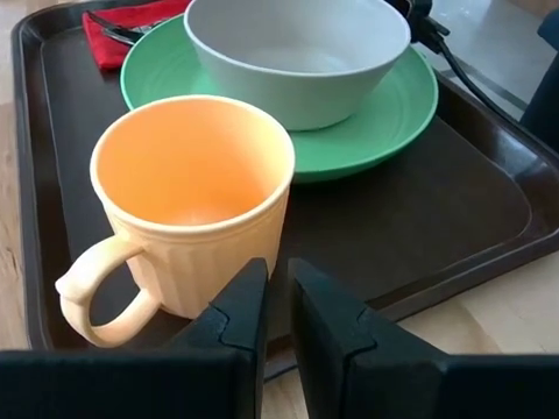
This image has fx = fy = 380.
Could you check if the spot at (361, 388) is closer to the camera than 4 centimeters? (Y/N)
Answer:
N
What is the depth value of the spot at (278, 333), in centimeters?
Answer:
roughly 20.7 centimeters
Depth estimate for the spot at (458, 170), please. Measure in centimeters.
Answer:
roughly 30.6 centimeters
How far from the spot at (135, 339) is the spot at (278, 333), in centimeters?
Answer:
roughly 7.8 centimeters
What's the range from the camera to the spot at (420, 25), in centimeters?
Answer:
roughly 40.3 centimeters
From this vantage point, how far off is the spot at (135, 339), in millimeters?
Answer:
roughly 197 millimeters
